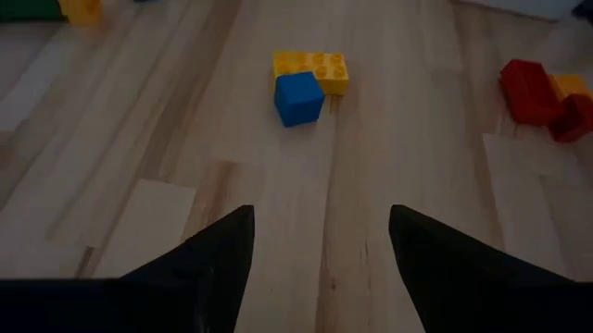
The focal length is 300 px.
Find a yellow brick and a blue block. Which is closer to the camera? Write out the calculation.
Yellow brick: at (313, 67), depth ≈ 25.7 cm
Blue block: at (298, 97), depth ≈ 22.6 cm
Comparison: 22.6 < 25.7
Closer: blue block
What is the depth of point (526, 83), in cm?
28.0
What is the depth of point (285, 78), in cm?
23.3
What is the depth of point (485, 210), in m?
0.237
